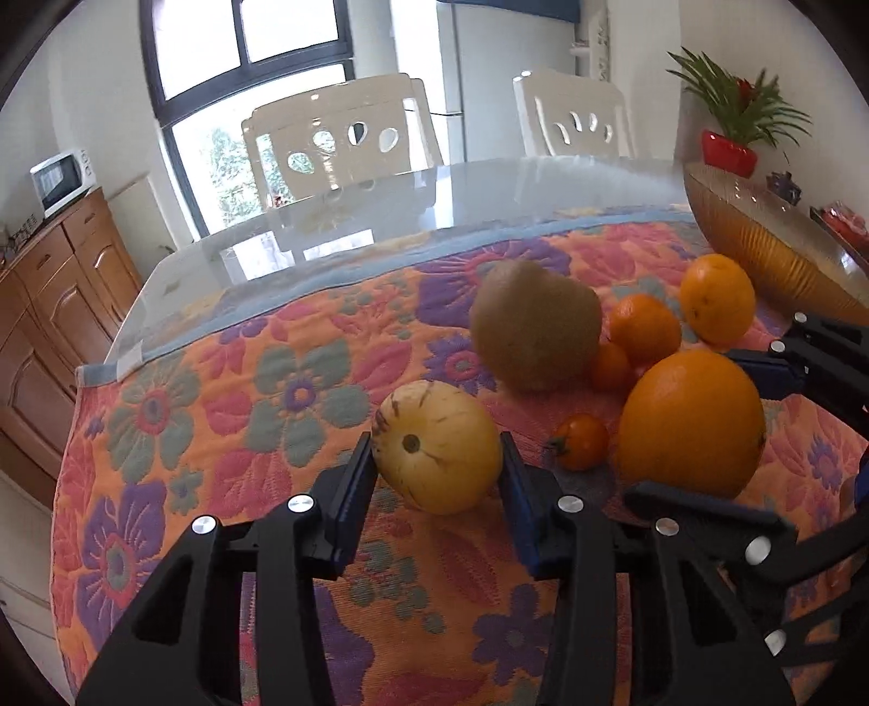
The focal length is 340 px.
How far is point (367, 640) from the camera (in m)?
0.085
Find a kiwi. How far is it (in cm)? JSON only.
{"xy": [535, 322], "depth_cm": 12.9}
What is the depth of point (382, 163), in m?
0.566
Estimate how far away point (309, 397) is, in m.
0.160
